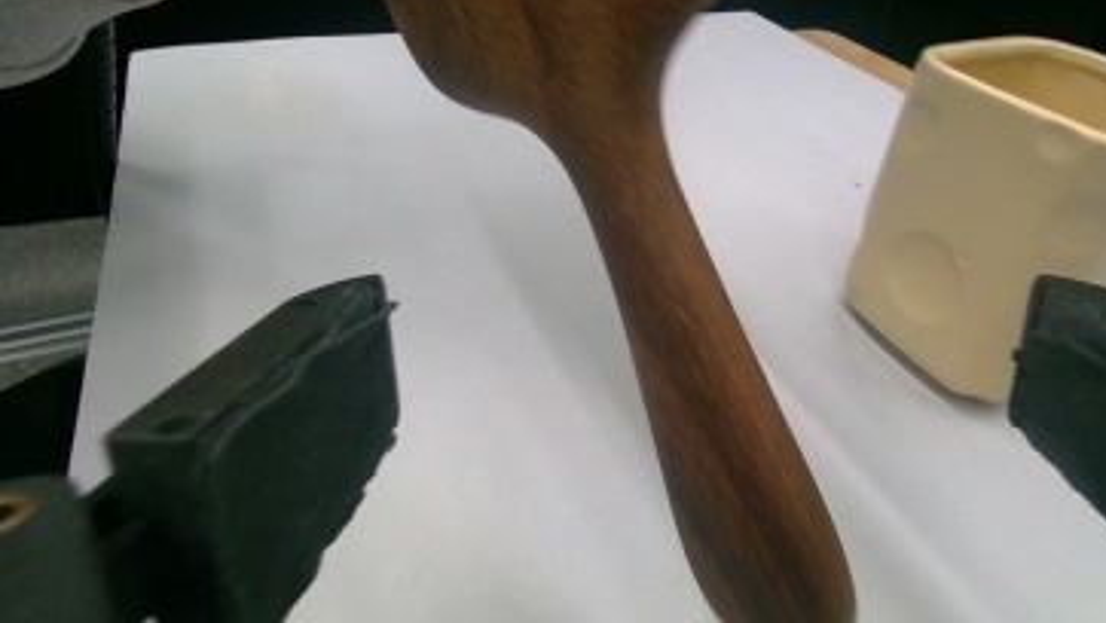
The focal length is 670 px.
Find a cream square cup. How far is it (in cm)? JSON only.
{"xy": [1058, 154], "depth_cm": 18.6}
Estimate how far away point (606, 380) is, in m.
0.24
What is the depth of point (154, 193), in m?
0.30
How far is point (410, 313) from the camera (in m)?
0.25
